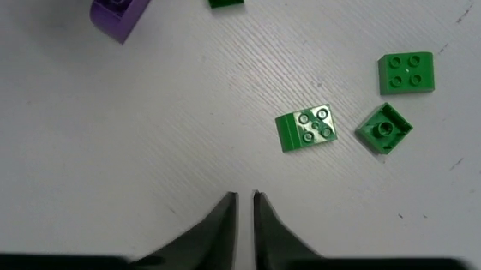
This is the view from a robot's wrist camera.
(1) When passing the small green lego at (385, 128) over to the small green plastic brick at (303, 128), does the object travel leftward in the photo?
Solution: yes
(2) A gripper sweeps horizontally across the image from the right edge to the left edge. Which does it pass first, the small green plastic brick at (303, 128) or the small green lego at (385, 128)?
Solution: the small green lego
